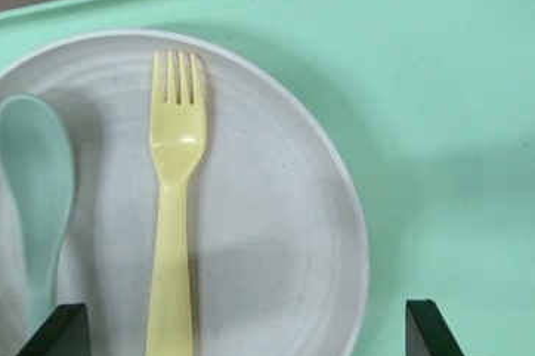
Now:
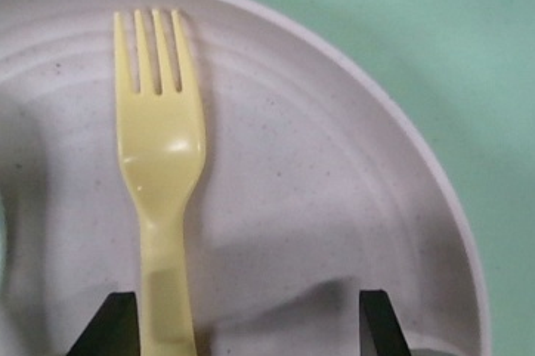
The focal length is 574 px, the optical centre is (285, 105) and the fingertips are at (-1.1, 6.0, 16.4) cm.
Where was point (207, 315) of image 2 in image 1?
[197, 248]
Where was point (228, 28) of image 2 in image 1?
[225, 68]
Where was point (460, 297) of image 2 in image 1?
[354, 253]
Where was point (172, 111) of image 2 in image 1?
[186, 116]
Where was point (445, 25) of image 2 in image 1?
[371, 76]
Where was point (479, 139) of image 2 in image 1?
[384, 153]
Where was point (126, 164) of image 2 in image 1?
[154, 147]
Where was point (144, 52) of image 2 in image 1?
[171, 77]
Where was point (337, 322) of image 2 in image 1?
[281, 262]
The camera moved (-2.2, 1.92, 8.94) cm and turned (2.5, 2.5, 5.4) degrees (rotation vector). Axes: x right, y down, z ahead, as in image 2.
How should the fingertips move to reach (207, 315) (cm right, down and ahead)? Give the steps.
Match in image 1: (197, 248)
Lens distortion: small
Without the rotation = (197, 248) rotated by (-2.5, -2.5, -5.4) degrees = (185, 285)
Shift in y = 285 − 315 = -30 px
Pixels from centre = 285 − 105 = 180 px
Depth = (focal length × move down − pixels from centre × move ahead) ÷ shift = (574 × 1.92 − 180 × 8.94) ÷ (-30) = (1102.08 − 1609.2) ÷ (-30) = -507.12 ÷ (-30) = 16.9 cm
Right of the camera = (x − centre x) × depth ÷ focal length = (207 − 285) × 16.9 ÷ 574 = -2.3 cm
Down from the camera = (y − centre y) × depth ÷ focal length = (315 − 105) × 16.9 ÷ 574 = 6.2 cm
Offset = (right, down, depth) − fingertips = (-2.3, 6.2, 16.9) − (-1.1, 6.0, 16.4) = (-1.2, 0.2, 0.5) cm
Between the fingers? maybe
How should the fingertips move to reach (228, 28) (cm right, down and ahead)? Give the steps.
Match in image 1: (225, 68)
Lens distortion: small
Without the rotation = (225, 68) rotated by (-2.5, -2.5, -5.4) degrees = (198, 100)
Shift in y = 100 − 28 = 72 px
Pixels from centre = 100 − 105 = -5 px
Depth = (focal length × move down − pixels from centre × move ahead) ÷ shift = (574 × 1.92 − (-5) × 8.94) ÷ 72 = (1102.08 − (-44.7)) ÷ 72 = 1146.78 ÷ 72 = 15.9 cm
Right of the camera = (x − centre x) × depth ÷ focal length = (228 − 285) × 15.9 ÷ 574 = -1.6 cm
Down from the camera = (y − centre y) × depth ÷ focal length = (28 − 105) × 15.9 ÷ 574 = -2.1 cm
Offset = (right, down, depth) − fingertips = (-1.6, -2.1, 15.9) − (-1.1, 6.0, 16.4) = (-0.5, -8.1, -0.5) cm
Between the fingers? no
